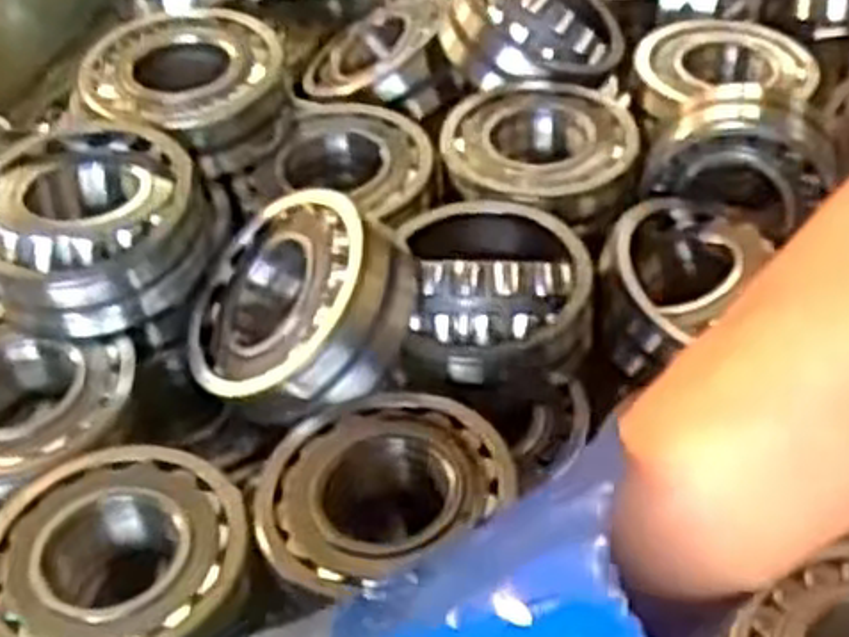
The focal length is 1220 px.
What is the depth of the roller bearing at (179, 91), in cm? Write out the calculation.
Endpoints: (72, 94), (286, 94)
True span ≈ 12.9 cm
Span in pixels = 286 - 72 = 214 px
Depth = focal length · true span / span in pixels = 1220 · 12.9 / 214 = 73.5 cm
